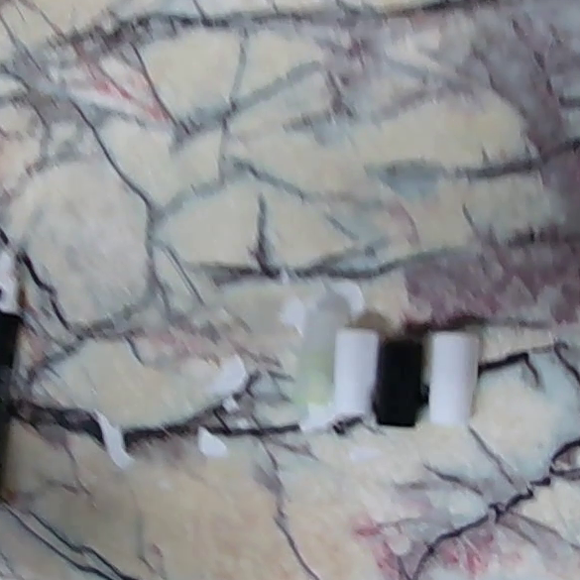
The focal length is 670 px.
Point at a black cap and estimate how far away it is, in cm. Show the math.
Pixel: (400, 380)
Edge pixels: (397, 426), (400, 338)
Size in the image = √((400 − 397)² + (426 − 338)²) = 88 px
True size ≈ 3.1 cm
Distance from the camera = focal length × true size / size in the image = 670 × 3.1 / 88 = 23.6 cm
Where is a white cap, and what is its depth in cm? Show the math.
Pixel: (355, 373)
Edge pixels: (351, 417), (358, 328)
Size in the image = √((358 − 351)² + (417 − 328)²) = 89 px
True size ≈ 3.2 cm
Distance from the camera = focal length × true size / size in the image = 670 × 3.2 / 89 = 24.1 cm
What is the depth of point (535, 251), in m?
0.221
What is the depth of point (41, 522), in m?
0.329
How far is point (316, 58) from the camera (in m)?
0.293
